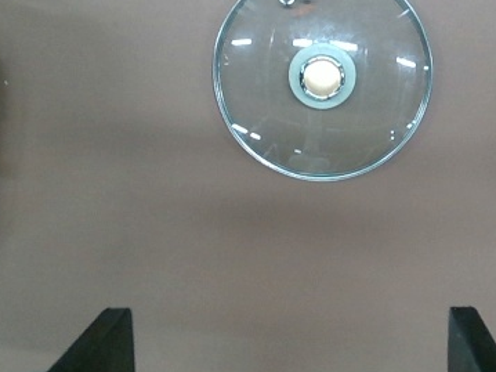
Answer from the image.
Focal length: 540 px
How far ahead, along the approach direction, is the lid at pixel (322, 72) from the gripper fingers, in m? 0.418
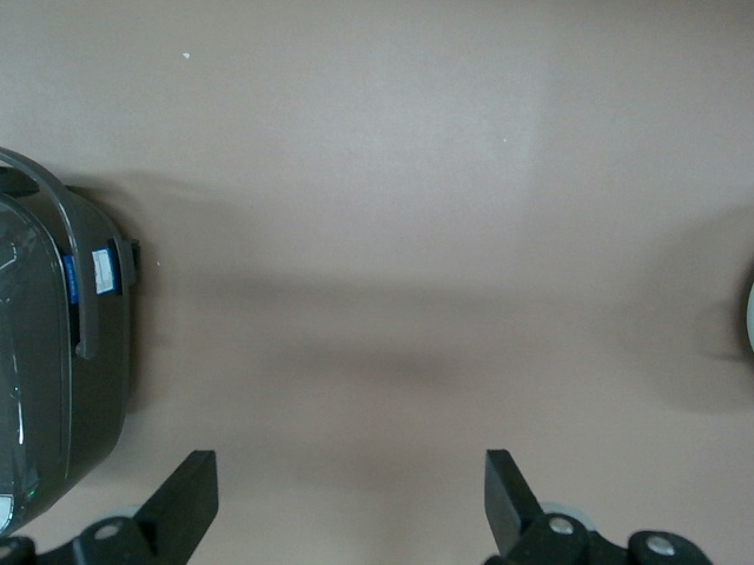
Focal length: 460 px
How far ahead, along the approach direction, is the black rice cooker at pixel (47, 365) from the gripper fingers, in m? 0.258
